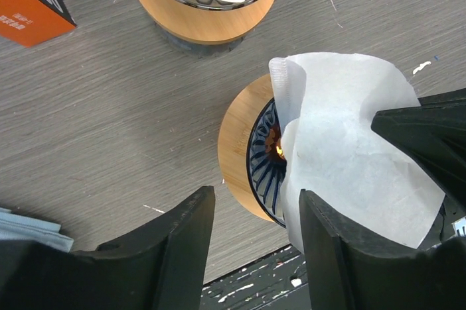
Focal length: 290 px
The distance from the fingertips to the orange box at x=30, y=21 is 26 cm.
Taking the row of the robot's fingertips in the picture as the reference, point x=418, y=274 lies below it.
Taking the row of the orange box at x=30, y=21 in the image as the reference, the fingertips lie below it.
